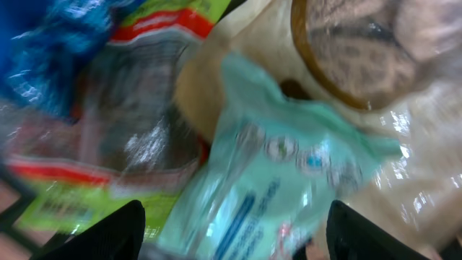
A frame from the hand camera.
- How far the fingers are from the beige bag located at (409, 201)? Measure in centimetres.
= 8.8
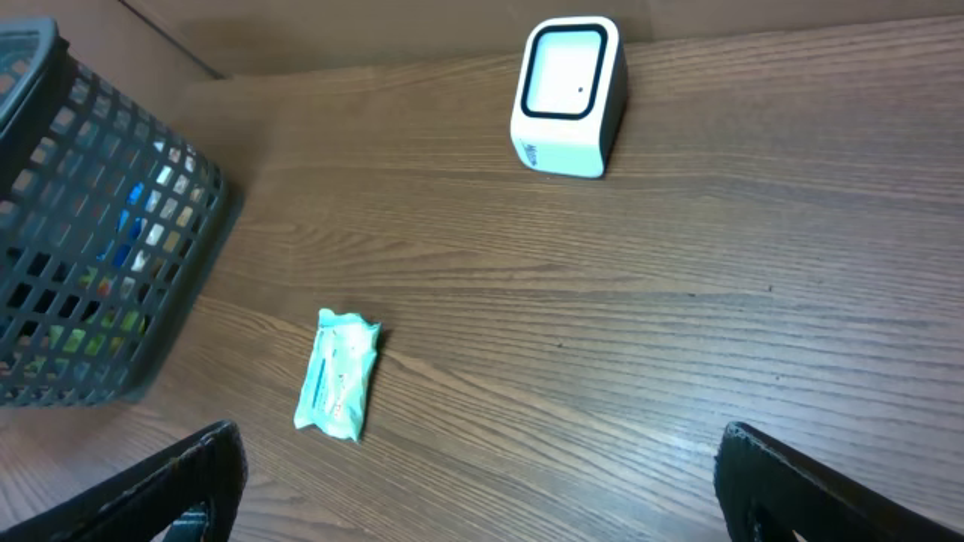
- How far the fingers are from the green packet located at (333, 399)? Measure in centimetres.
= 42.9
